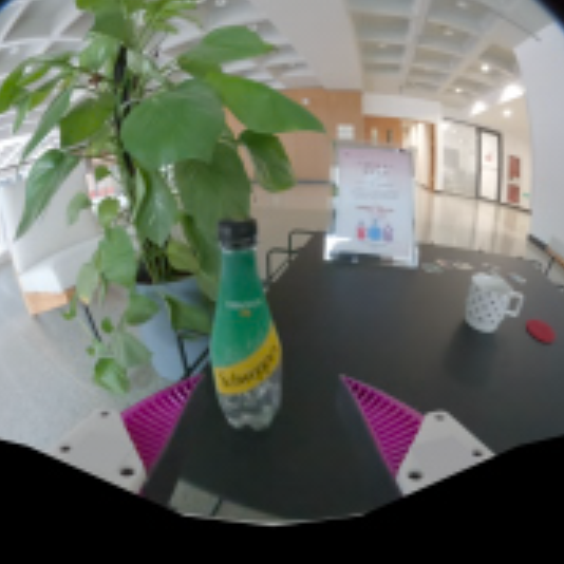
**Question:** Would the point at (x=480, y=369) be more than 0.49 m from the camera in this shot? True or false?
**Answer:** False.

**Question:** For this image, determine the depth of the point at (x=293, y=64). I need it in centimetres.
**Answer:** 499.5

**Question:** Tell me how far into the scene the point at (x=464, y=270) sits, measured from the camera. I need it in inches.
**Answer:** 26.0

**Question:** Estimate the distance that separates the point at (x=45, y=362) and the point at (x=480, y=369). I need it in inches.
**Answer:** 56.2

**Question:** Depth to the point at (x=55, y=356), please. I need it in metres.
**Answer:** 0.880

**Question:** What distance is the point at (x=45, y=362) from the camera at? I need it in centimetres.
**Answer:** 82.2

